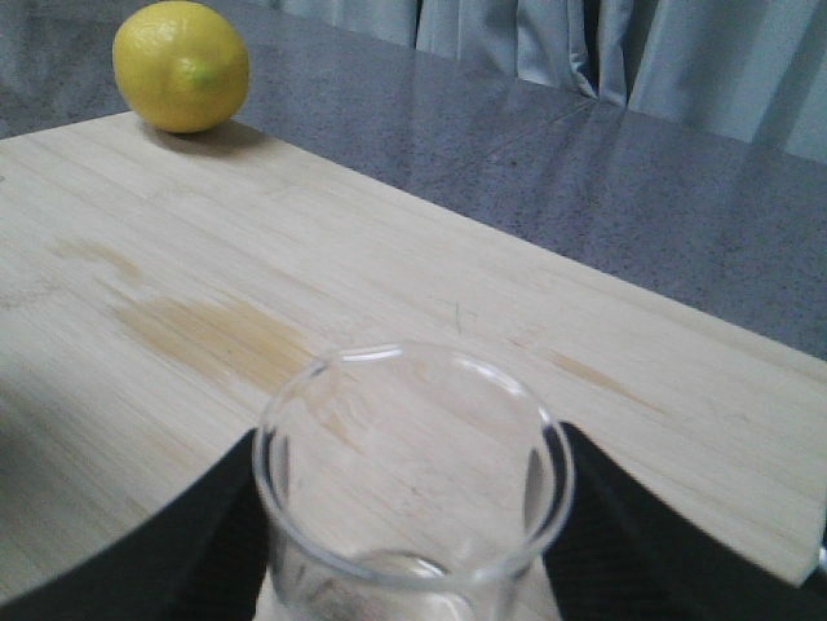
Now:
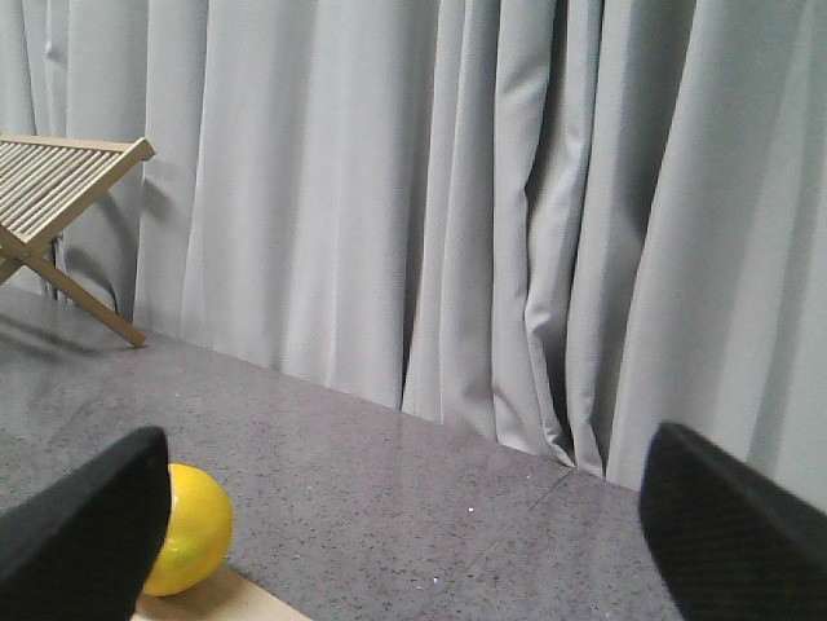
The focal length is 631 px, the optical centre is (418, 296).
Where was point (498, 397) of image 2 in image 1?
[522, 26]
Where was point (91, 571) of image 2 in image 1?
on the gripper
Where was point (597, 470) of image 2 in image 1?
[620, 98]
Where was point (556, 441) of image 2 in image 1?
[581, 69]
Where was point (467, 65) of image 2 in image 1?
out of view
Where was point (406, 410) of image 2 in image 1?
[420, 48]
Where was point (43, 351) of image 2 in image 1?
out of view
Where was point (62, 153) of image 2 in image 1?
out of view
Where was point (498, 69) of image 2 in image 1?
out of view
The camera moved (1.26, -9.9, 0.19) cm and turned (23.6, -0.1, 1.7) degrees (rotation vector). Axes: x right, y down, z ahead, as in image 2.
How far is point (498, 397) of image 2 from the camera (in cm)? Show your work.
Same point in image 1: (522, 26)
Lens distortion: small
Corrected for the turn = (522, 26) rotated by (-23.6, 0.1, -1.7) degrees = (511, 298)
Disparity in y = 298 - 397 = -99 px
Pixels from centre = 298 - 296 = 2 px
Depth = (focal length · move down - pixels from centre · move ahead) / disparity = (631 · (-9.9) - 2 · 0.19) / (-99) = (-6246.9 - 0.38) / (-99) = -6247.28 / (-99) = 63.1 cm
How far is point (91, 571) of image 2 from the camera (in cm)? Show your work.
Same point in image 1: it moves with the camera, so can't triangulate
Estimated depth ≈ 8.8 cm
